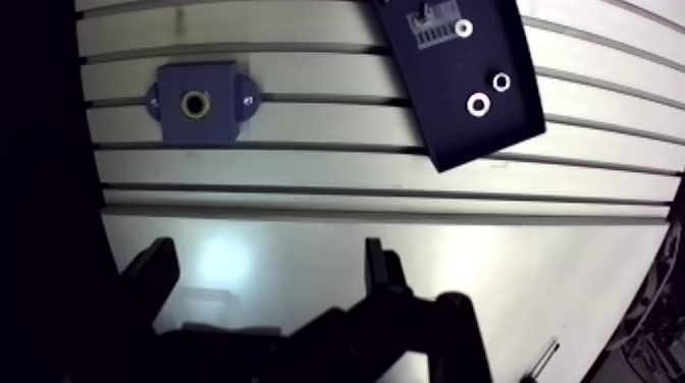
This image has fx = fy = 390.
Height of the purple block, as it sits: 2.7 cm.
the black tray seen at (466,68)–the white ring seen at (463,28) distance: 4.1 cm.
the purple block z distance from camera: 34.1 cm.
